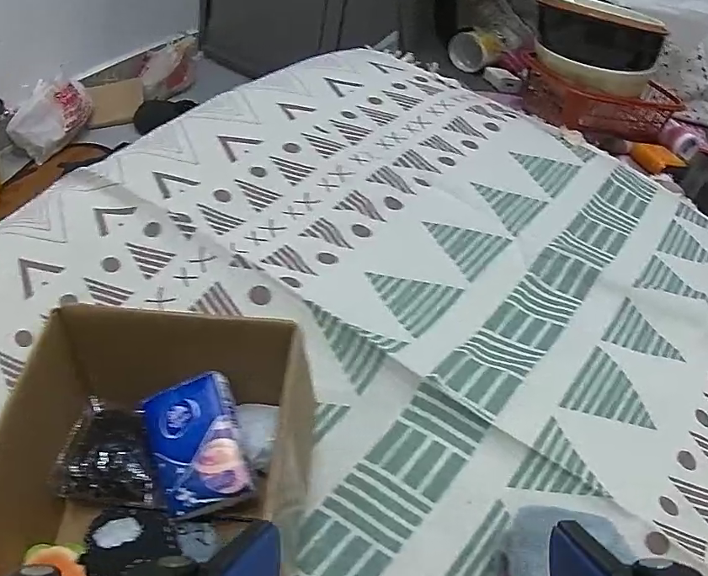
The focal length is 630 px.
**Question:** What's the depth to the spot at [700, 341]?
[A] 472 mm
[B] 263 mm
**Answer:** [A]

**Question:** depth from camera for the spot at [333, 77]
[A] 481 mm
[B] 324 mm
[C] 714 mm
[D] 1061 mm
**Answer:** [C]

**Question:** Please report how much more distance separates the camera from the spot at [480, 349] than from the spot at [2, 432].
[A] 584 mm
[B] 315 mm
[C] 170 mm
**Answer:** [C]

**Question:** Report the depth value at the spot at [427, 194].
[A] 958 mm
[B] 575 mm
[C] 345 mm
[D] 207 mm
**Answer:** [B]

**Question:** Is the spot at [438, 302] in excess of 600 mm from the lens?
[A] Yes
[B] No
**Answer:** [B]

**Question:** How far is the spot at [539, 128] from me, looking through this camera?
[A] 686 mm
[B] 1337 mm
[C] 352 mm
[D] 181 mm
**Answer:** [A]

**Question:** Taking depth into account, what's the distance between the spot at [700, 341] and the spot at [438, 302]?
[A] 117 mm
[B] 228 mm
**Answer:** [B]

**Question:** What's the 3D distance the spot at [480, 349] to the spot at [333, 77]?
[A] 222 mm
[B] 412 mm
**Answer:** [B]

